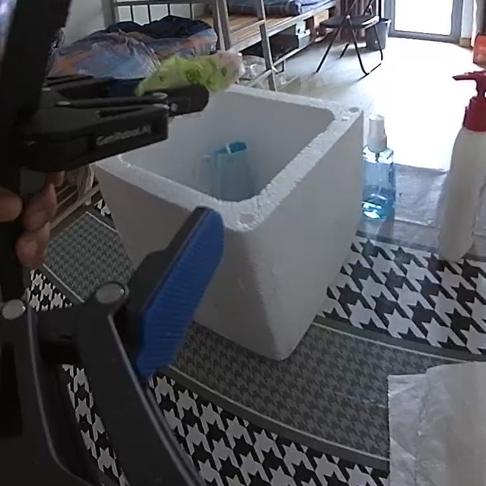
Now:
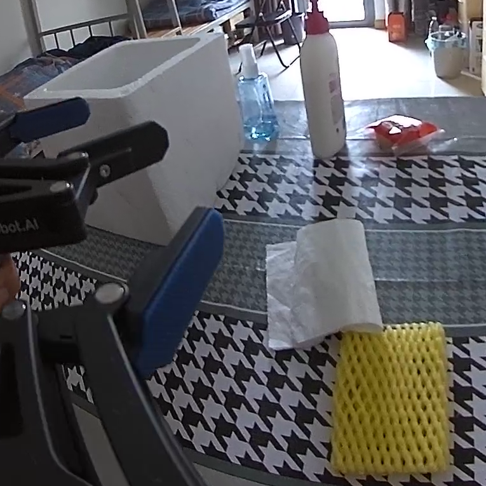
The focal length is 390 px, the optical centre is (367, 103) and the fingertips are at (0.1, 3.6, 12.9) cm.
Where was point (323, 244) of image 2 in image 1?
[459, 394]
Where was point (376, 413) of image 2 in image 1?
out of view
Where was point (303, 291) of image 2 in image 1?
[434, 445]
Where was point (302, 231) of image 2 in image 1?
[434, 370]
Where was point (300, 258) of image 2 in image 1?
[432, 404]
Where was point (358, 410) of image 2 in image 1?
out of view
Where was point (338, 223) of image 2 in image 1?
[476, 367]
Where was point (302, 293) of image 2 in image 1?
[432, 446]
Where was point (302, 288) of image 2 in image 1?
[433, 440]
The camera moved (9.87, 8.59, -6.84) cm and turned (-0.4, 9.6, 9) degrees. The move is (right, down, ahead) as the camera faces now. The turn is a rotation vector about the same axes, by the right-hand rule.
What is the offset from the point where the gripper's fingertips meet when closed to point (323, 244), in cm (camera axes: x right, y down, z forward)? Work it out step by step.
Match in image 1: (459, 394)
Lens distortion: too large to triangulate
Depth ≈ 30.1 cm
Right of the camera ≈ -3.6 cm
Down from the camera ≈ 11.4 cm
From the fingertips = (right, down, depth) − fingertips = (-3.6, 11.4, 30.1) − (0.1, 3.6, 12.9) = (-3.7, 7.8, 17.2) cm
Would closing now pinch that exact spot? no
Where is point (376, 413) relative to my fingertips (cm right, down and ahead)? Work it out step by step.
Match in image 1: out of view, so can't triangulate
Depth ≈ 17.6 cm
Right of the camera ≈ 0.5 cm
Down from the camera ≈ 18.3 cm
From the fingertips = (right, down, depth) − fingertips = (0.5, 18.3, 17.6) − (0.1, 3.6, 12.9) = (0.4, 14.7, 4.7) cm
Would closing now pinch that exact spot? no
